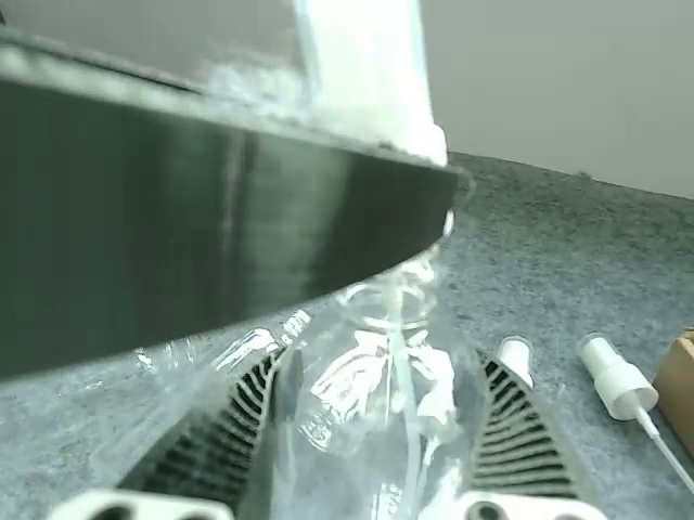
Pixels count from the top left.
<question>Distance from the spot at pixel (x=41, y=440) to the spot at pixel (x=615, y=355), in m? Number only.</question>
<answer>0.276</answer>
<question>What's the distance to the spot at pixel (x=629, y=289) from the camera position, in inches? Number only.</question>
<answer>12.3</answer>
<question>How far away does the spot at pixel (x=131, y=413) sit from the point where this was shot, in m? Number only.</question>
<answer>0.237</answer>
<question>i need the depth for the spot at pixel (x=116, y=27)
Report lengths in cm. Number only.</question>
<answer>54.8</answer>
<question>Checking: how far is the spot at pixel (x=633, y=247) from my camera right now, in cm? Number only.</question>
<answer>34.7</answer>
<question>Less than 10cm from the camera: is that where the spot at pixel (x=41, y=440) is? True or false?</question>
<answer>False</answer>
